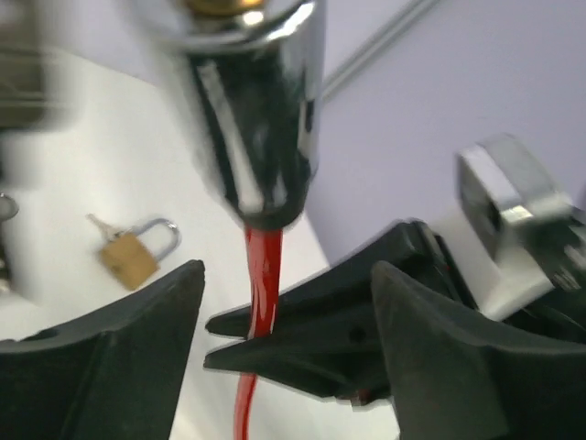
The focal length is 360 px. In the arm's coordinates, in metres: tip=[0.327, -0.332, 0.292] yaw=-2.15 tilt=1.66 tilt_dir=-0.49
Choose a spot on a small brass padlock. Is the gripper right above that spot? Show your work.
Small brass padlock: pixel (124, 256)
Spot straight below the gripper: (31, 424)
Gap right in the image ≈ 0.004 m
Gap up in the image ≈ 0.164 m
Image right, in the arm's axes = (cos(yaw), sin(yaw)) = (cos(-2.15), sin(-2.15)) = (-0.547, -0.837)
Image up, in the arm's axes = (-sin(yaw), cos(yaw)) = (0.837, -0.547)
Move = gap right × image right + gap up × image up = 0.004 × (-0.547, -0.837) + 0.164 × (0.837, -0.547) = (0.135, -0.093) m
Goal = tip + move = (0.327, -0.332) + (0.135, -0.093) = (0.462, -0.425) m
Length of the move = √(0.135² + (-0.093)²) = 0.164 m
Lined up (within 0.02 m)? 0.164 ≥ 0.02, so no
